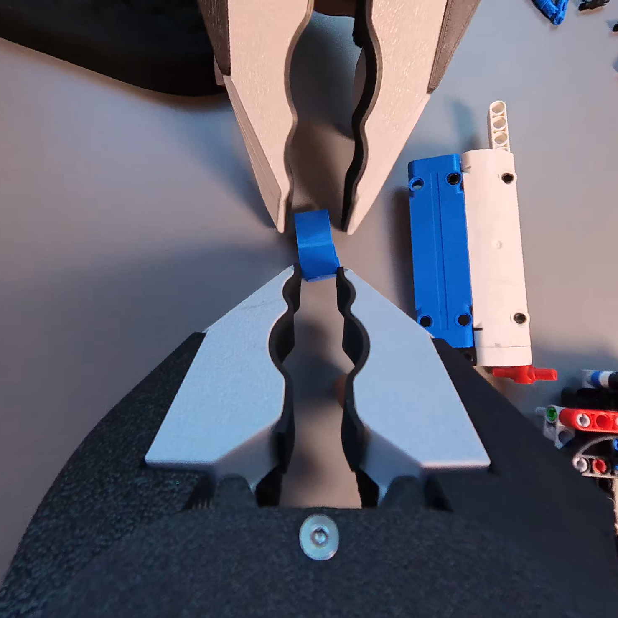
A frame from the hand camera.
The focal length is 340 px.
closer to viewer point (436, 323) vs point (375, 330)	point (375, 330)
closer to viewer point (171, 411) vs point (266, 168)	point (171, 411)
more distant: point (419, 206) or point (127, 470)	point (419, 206)
viewer distance to point (579, 71)	18.3 cm
straight-line distance point (419, 206) to point (375, 330)	8.5 cm
real distance point (436, 323) to point (171, 411)	11.5 cm
